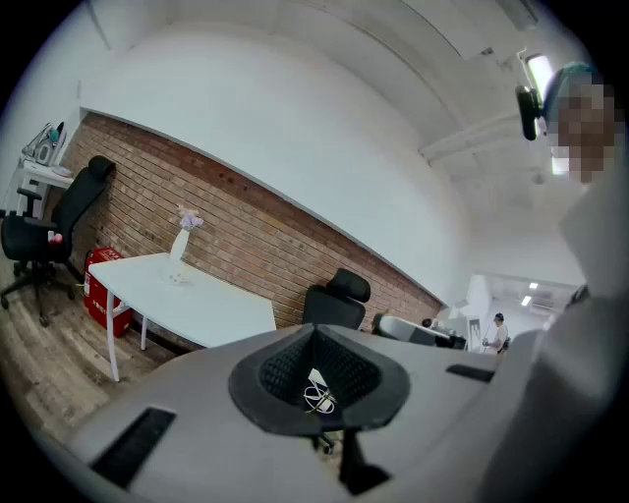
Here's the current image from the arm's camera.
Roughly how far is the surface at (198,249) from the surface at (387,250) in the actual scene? Around 1.45 metres
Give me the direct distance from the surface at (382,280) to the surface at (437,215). Around 1.09 metres
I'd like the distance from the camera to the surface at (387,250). Around 1.20 metres
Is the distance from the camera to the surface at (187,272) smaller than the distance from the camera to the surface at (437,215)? Yes
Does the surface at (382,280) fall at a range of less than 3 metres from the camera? Yes
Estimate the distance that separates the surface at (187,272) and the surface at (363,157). Around 1.48 metres
